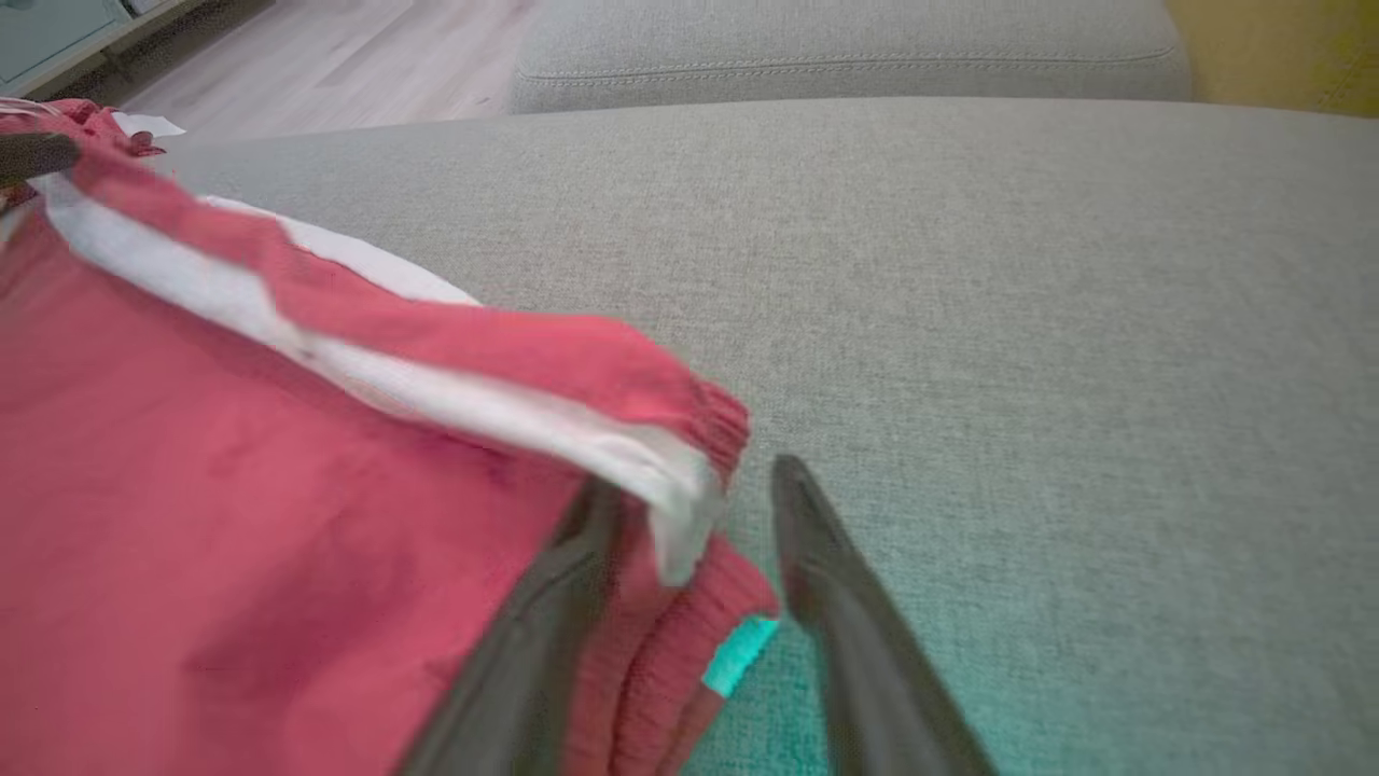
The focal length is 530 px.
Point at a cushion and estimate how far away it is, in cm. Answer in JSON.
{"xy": [649, 52], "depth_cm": 39.9}
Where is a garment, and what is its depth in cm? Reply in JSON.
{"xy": [304, 438], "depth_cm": 13.6}
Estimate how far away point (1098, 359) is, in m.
0.143
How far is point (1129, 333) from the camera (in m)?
0.148
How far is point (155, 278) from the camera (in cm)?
15.6
